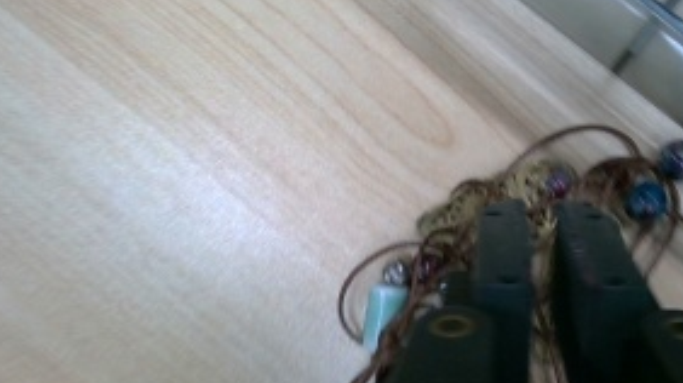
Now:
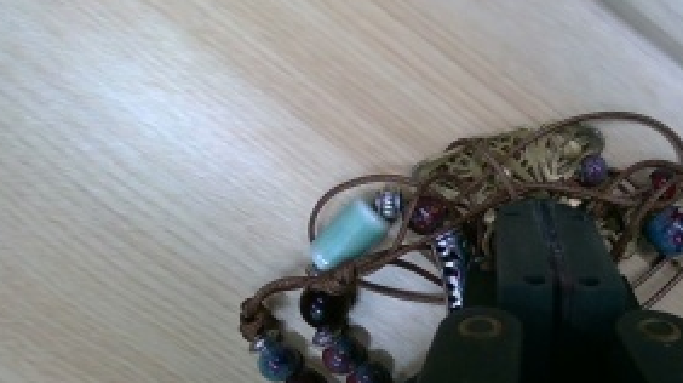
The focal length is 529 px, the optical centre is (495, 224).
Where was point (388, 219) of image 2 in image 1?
moved
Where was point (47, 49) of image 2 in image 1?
[250, 305]
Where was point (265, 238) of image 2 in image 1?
out of view
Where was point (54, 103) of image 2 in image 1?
[249, 348]
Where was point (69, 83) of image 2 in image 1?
[263, 333]
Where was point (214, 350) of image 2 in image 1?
out of view
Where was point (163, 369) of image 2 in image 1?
out of view
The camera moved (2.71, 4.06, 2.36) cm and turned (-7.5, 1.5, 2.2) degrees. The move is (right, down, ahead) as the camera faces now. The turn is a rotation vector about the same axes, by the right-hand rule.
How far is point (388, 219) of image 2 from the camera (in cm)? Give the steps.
Same point in image 1: it moved, so can't triangulate
Estimated depth: about 10.9 cm
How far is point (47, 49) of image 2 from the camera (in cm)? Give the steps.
Same point in image 1: (250, 305)
Lens distortion: small
Without the rotation = (250, 305) rotated by (7.5, -1.5, -2.2) degrees = (238, 245)
Shift in y = 245 - 49 = 196 px
Pixels from centre = 245 - 224 = 21 px
Depth = (focal length * move down - pixels from centre * move ahead) / shift = (529 * 4.06 - 21 * 2.36) / 196 = (2147.74 - 49.56) / 196 = 2098.18 / 196 = 10.7 cm
